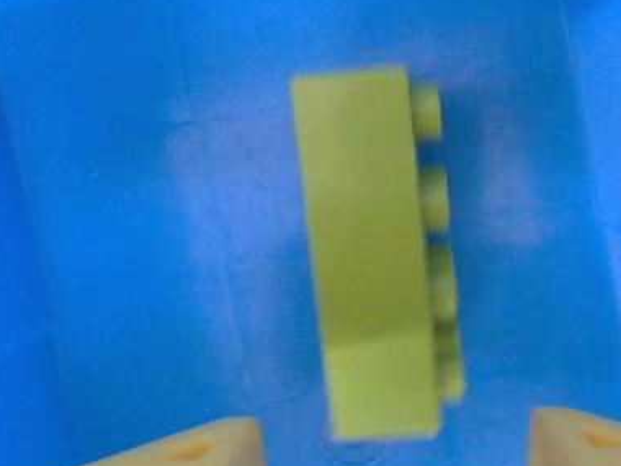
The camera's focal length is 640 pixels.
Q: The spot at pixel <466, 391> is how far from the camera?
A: About 14.1 cm
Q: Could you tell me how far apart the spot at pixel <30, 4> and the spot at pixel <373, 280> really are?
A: About 9.8 cm
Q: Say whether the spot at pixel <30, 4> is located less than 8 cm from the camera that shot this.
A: No
